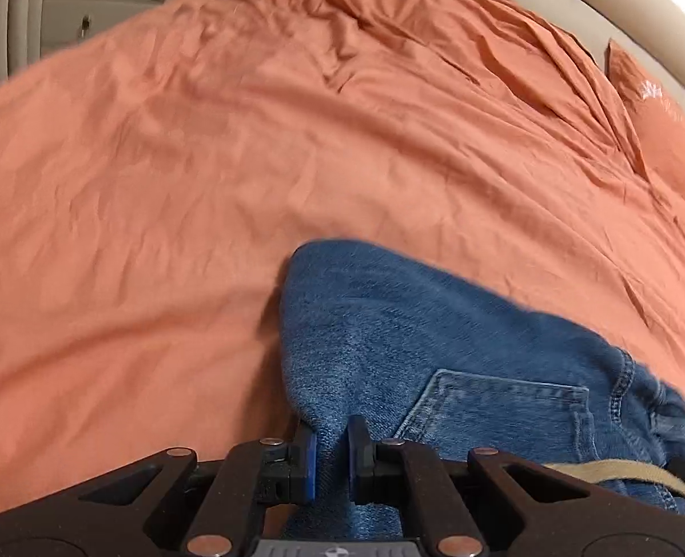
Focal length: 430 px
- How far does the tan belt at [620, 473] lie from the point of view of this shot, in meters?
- Around 0.175 meters.
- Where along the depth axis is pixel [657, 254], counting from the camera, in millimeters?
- Roughly 605 millimeters.
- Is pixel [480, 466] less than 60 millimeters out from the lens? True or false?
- false
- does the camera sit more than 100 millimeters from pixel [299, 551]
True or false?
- false
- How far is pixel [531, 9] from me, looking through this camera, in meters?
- Approximately 0.993 meters.
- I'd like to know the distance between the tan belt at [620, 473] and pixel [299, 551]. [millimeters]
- The distance is about 206 millimeters.
